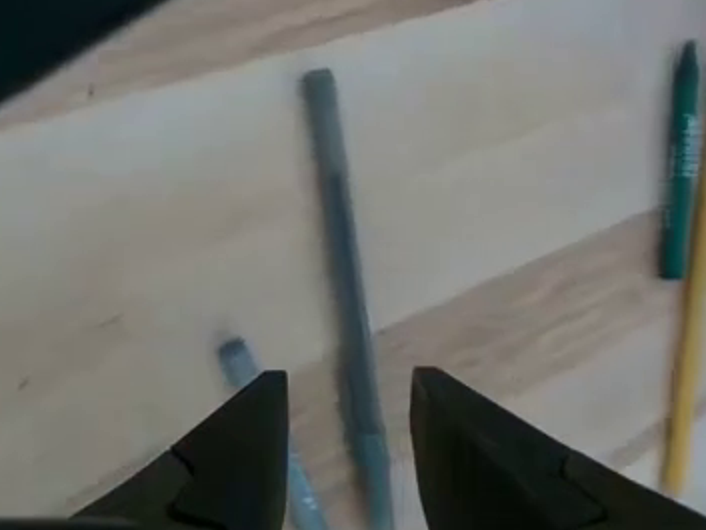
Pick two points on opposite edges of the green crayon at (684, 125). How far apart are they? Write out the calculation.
True span: about 8.8 cm
Edge pixels: (672, 281), (691, 41)
Apparent span = sqrt((691 - 672)^2 + (281 - 41)^2) = 241 px
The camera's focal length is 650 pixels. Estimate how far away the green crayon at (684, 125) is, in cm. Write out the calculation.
Distance from the camera = focal length * true span / apparent span = 650 * 8.8 / 241 = 23.7 cm
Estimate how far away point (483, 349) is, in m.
0.223
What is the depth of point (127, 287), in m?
0.172
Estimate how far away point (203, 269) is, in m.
0.179
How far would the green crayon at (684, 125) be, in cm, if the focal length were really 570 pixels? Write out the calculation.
Distance from the camera = focal length * true span / apparent span = 570 * 8.8 / 241 = 20.8 cm
